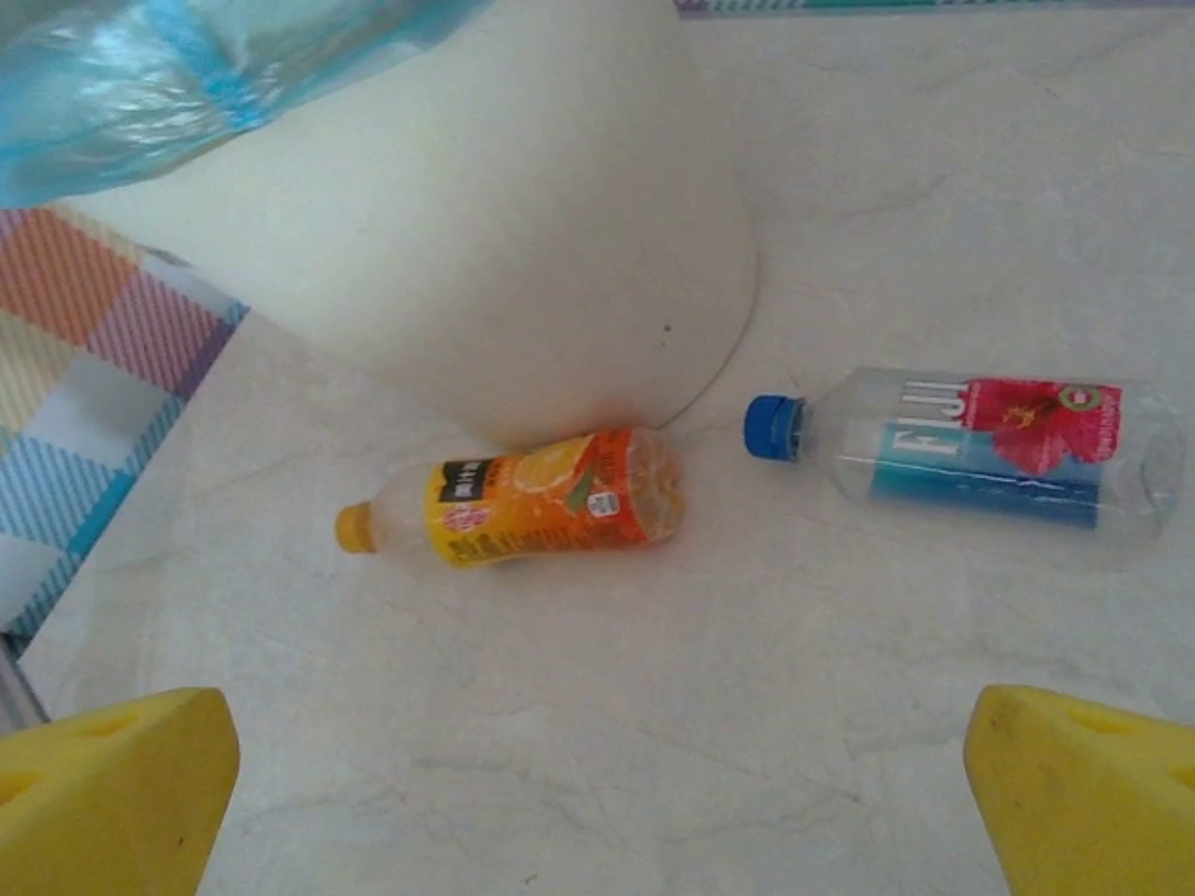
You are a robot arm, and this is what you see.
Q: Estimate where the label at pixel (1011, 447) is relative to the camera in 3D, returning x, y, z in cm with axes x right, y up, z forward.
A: (15.8, 0.1, 27.2)
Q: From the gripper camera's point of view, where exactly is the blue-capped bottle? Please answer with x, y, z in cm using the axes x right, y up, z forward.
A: (17.4, -0.1, 26.1)
